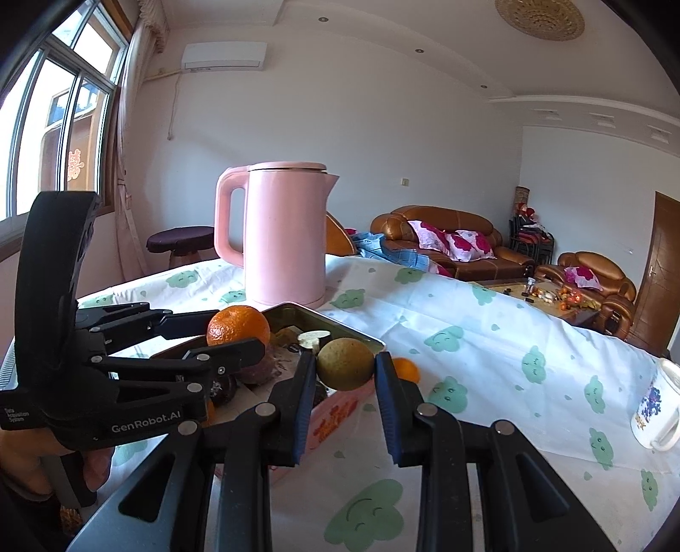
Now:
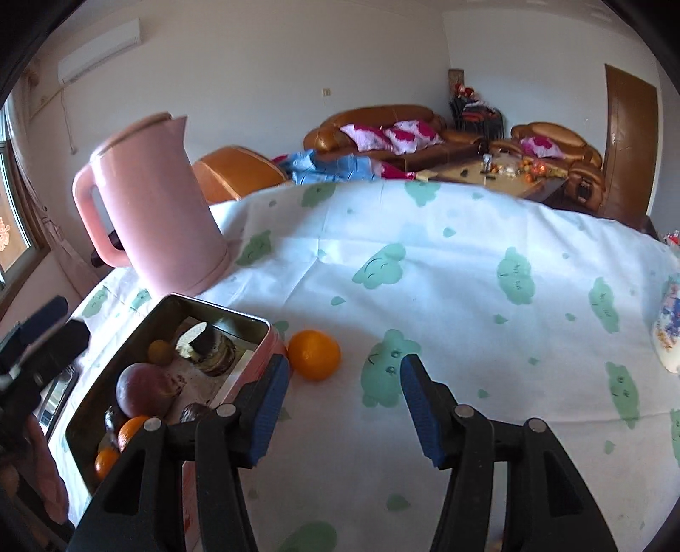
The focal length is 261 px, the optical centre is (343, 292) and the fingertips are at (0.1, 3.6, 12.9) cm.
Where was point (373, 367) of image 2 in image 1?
[436, 394]
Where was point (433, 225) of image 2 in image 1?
[486, 320]
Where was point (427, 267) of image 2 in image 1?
[475, 347]
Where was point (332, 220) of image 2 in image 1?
[416, 298]
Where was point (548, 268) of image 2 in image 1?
[558, 364]
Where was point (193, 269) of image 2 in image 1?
[299, 294]
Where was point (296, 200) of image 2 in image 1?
[391, 274]
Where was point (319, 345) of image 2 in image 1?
[411, 367]
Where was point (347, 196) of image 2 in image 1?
[431, 284]
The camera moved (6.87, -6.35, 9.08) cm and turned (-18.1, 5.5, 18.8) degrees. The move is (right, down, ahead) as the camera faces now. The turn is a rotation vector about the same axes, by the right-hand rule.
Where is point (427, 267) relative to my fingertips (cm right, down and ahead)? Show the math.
Same point in image 1: (475, 347)
Lens distortion: large, but it mostly cancels out here
With the camera's turn undone = (475, 347) rotated by (18.1, -5.5, -18.8) degrees = (443, 225)
Disparity in y = 225 - 267 = -42 px
Pixels from centre = 225 - 292 = -67 px
Depth = (focal length × move down - pixels from centre × move ahead) / disparity = (261 × (-6.35) - (-67) × 9.08) / (-42) = (-1657.35 - (-608.36)) / (-42) = -1048.99 / (-42) = 25.0 cm
Right of the camera ≈ 8.4 cm
Down from the camera ≈ -2.5 cm
From the fingertips = (right, down, depth) - fingertips = (8.4, -2.5, 25.0) - (0.1, 3.6, 12.9) = (8.3, -6.1, 12.1) cm
Between the fingers? no
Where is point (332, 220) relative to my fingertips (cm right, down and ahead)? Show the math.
Same point in image 1: (416, 298)
Lens distortion: too large to triangulate
Depth by eye ≈ 31.0 cm
Right of the camera ≈ -1.4 cm
Down from the camera ≈ -8.8 cm
From the fingertips = (right, down, depth) - fingertips = (-1.4, -8.8, 31.0) - (0.1, 3.6, 12.9) = (-1.5, -12.4, 18.1) cm
Between the fingers? no
